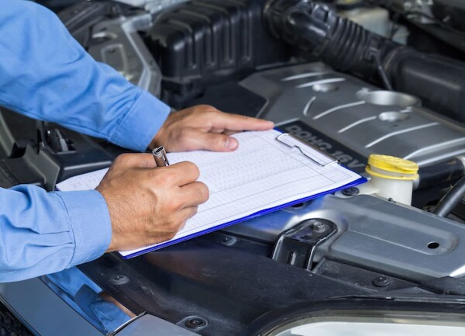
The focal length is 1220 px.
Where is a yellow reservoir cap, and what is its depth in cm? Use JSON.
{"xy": [392, 167], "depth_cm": 137.3}
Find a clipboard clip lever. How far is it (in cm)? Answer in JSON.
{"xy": [308, 149], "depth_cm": 143.8}
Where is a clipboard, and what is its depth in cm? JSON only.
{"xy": [243, 168], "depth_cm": 141.0}
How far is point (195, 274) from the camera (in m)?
1.254
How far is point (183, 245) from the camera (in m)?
1.310
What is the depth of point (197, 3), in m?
1.827
